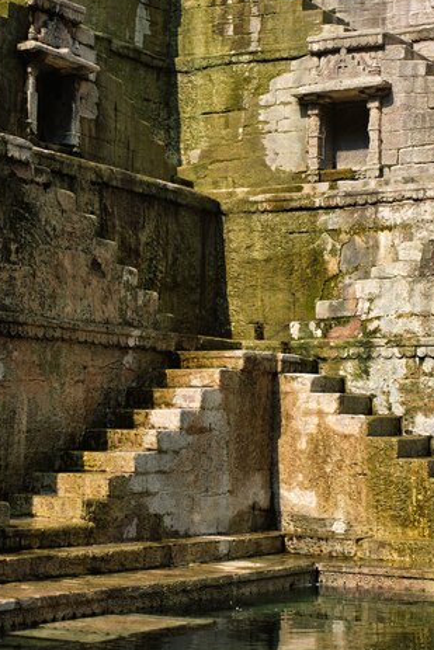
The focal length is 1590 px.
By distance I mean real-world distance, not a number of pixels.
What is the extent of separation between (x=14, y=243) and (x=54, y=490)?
78.1 inches

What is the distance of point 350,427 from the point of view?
14.0 m

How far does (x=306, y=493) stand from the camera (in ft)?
46.7

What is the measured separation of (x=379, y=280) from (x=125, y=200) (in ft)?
8.38

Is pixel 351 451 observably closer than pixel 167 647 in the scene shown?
No

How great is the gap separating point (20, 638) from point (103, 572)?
2.10 meters

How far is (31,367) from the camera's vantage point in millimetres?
12732

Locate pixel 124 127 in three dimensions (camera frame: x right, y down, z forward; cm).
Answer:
(-96, -205, 1641)

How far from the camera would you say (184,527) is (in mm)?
13162

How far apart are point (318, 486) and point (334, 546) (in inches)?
23.7

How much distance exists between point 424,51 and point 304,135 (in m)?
3.67

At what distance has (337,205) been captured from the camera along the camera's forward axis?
1578cm

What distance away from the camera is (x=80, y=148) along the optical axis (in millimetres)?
15754

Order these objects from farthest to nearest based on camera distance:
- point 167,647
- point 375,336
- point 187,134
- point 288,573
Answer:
point 187,134, point 375,336, point 288,573, point 167,647

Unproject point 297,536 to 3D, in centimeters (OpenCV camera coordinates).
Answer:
(71, 188, 1415)

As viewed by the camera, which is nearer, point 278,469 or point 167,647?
point 167,647

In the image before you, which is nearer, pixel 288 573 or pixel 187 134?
pixel 288 573

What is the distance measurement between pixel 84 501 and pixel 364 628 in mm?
2529

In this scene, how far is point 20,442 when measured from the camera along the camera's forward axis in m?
12.7

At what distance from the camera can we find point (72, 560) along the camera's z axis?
11284 mm

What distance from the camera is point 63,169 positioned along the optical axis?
1397 centimetres

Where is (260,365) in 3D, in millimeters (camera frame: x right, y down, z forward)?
(389, 364, 14210)

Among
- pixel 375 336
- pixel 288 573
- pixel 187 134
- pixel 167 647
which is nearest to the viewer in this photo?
pixel 167 647
